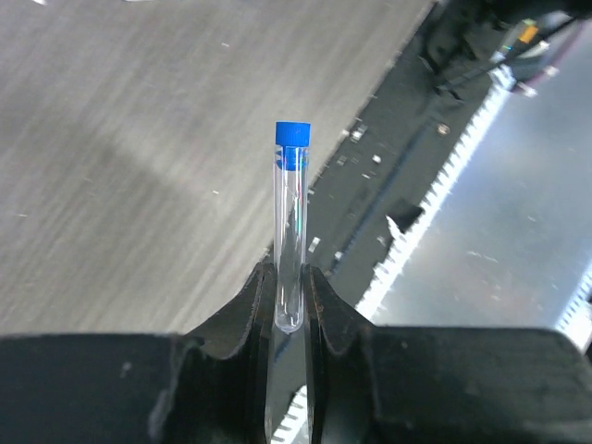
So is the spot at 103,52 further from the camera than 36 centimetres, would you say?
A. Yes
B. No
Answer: B
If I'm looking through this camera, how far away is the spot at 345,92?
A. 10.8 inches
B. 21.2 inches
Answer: A
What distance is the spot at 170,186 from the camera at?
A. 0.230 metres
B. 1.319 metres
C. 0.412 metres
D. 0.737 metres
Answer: A
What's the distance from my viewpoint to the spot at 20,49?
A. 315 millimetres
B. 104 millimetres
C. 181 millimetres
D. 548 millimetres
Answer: C
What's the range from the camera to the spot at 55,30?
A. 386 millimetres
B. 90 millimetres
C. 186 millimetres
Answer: C
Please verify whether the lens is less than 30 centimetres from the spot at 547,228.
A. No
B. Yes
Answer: A
